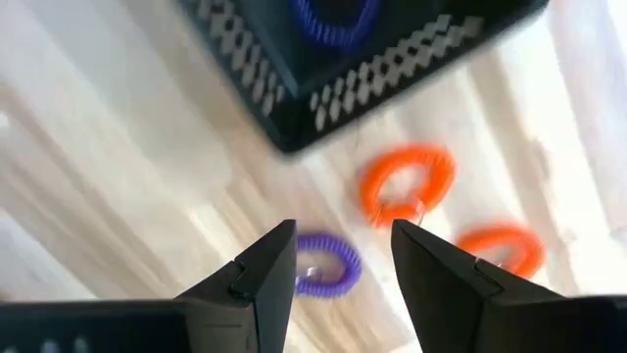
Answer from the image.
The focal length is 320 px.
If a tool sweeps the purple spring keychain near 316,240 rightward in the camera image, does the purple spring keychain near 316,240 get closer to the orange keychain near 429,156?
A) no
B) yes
B
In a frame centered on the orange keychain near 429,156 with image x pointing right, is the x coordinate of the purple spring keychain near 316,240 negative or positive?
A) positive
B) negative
B
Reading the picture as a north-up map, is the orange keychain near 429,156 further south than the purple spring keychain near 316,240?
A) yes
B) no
B
